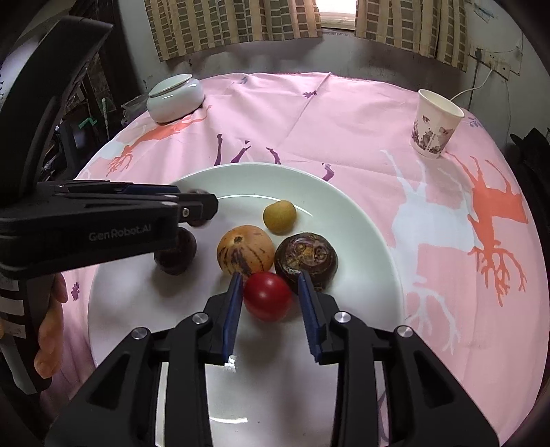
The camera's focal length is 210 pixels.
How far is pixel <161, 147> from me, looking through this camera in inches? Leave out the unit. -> 12.5
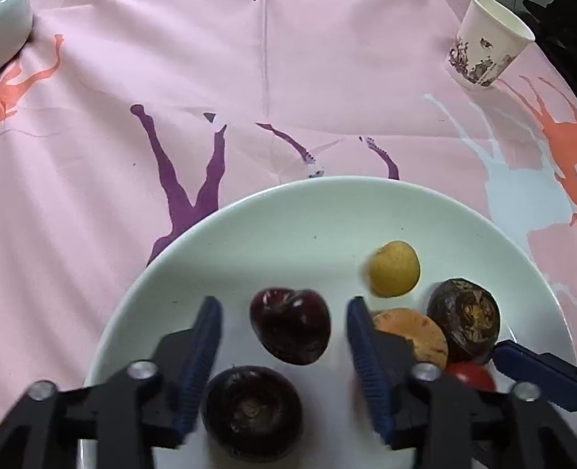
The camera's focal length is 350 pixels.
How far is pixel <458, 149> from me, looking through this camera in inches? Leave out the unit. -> 9.7
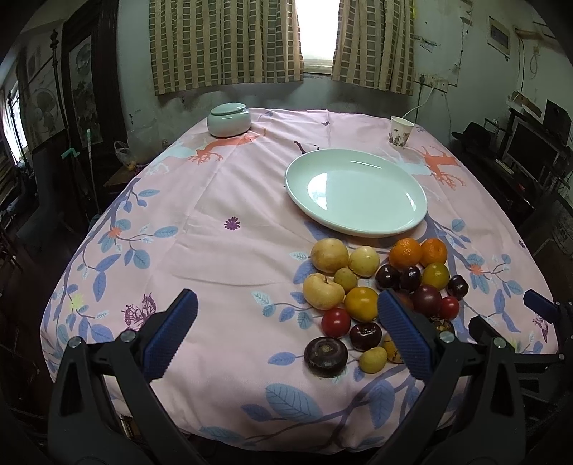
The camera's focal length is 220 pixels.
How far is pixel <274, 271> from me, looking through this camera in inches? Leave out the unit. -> 10.4
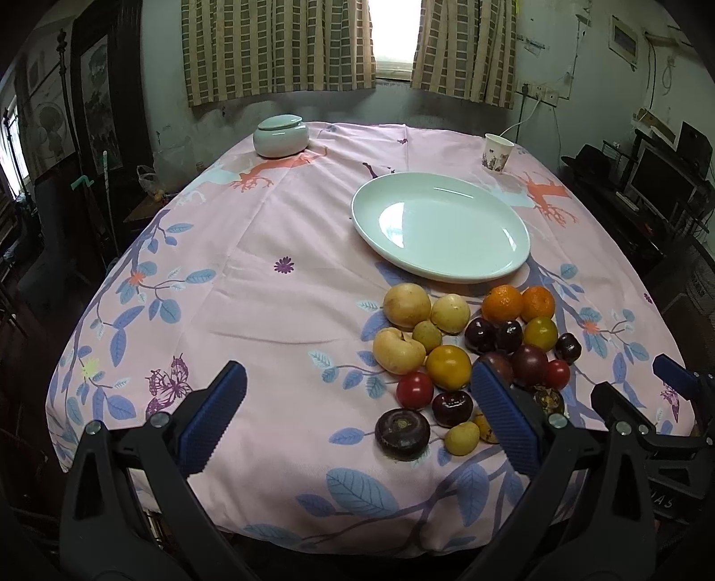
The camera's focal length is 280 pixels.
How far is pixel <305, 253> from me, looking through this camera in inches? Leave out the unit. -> 13.2
